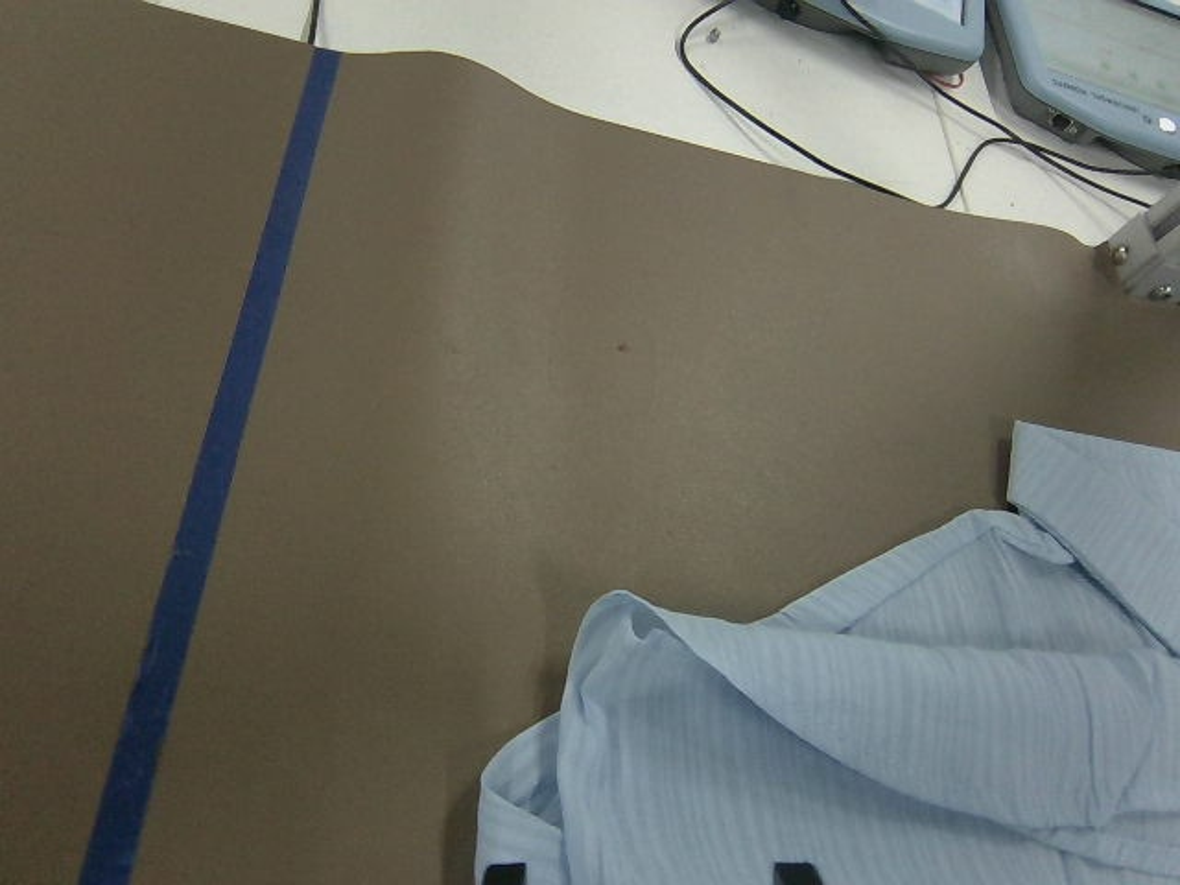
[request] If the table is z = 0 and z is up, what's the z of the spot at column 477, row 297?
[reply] 0.0 inches.
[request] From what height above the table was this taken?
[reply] 9.1 inches.
